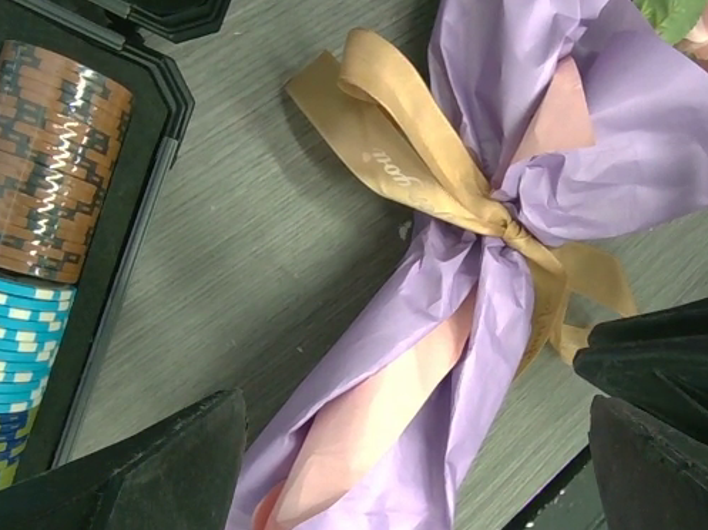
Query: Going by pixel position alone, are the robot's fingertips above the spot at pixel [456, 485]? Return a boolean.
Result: True.
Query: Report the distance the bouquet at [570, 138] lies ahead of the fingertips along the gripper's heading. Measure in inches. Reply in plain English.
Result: In the gripper's forward direction, the gap from the tips to the bouquet at [570, 138] measures 5.6 inches.
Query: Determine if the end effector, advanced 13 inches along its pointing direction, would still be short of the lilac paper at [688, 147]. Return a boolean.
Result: False
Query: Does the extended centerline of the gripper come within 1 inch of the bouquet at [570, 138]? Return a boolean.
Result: False
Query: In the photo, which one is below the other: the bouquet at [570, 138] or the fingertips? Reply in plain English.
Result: In the photo, the fingertips are below the bouquet at [570, 138].
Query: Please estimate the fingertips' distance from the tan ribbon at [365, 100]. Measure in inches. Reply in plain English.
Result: From the end effector fingertips to the tan ribbon at [365, 100] it is 6.2 inches.
